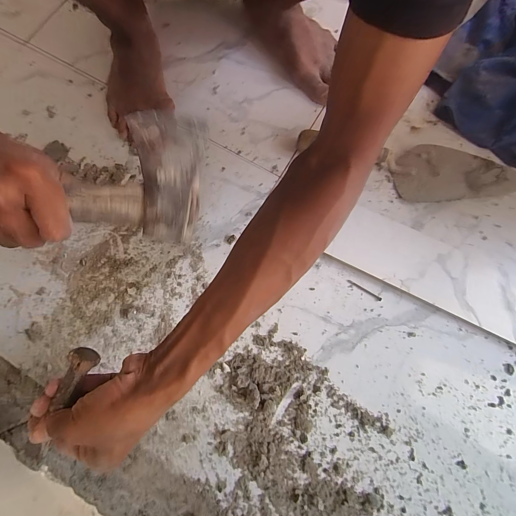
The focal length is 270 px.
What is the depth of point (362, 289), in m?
0.381
